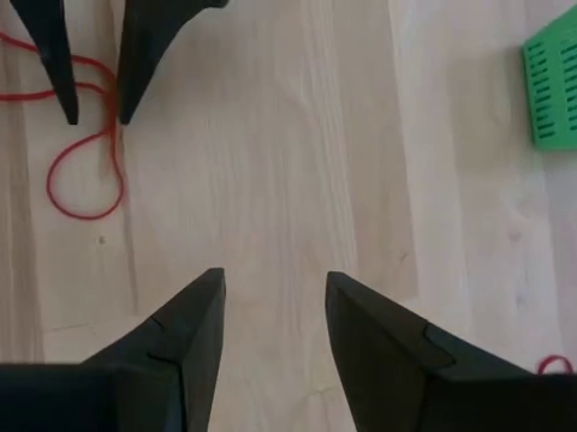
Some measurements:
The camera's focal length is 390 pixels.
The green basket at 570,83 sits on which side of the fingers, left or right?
right

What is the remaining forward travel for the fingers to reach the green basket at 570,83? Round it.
20 centimetres

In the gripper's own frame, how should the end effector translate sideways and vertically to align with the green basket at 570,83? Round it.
right: 22 centimetres and up: 5 centimetres

